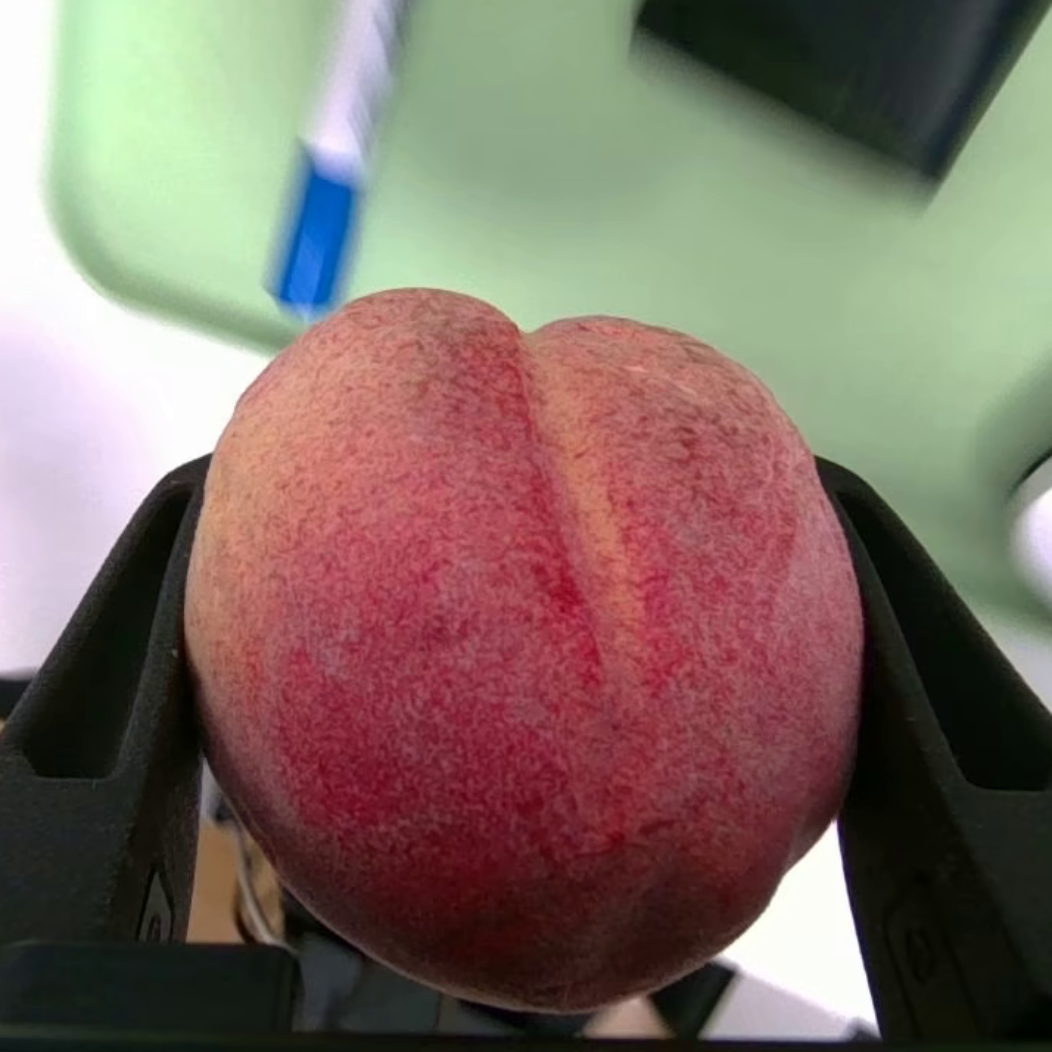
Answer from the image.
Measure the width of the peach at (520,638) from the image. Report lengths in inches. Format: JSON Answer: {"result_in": 2.4}
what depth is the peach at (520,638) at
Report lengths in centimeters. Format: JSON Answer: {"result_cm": 7.3}
